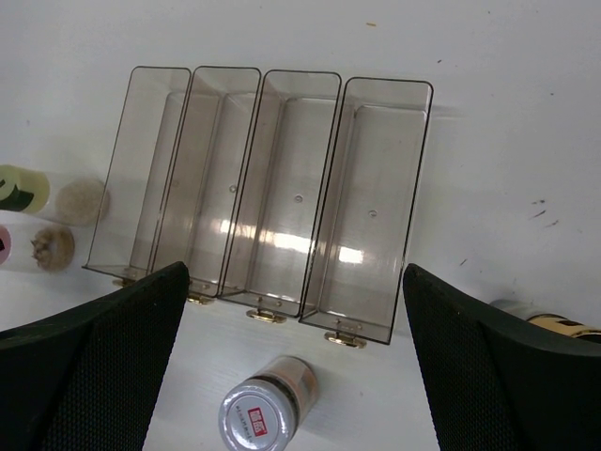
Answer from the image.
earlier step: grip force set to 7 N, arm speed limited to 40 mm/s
What's the left-right separation from the fingertips to the jar at (258, 415) in centimeters? Round it. Use signs: + is left.
Answer: +3
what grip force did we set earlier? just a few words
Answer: 7 N
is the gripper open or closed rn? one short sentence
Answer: The gripper is open.
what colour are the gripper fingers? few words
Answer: black
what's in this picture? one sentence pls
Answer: A wrist-camera view of a white tabletop with four clear, narrow bins side by side, several small containers around them, and two dark gripper fingers at the bottom corners.
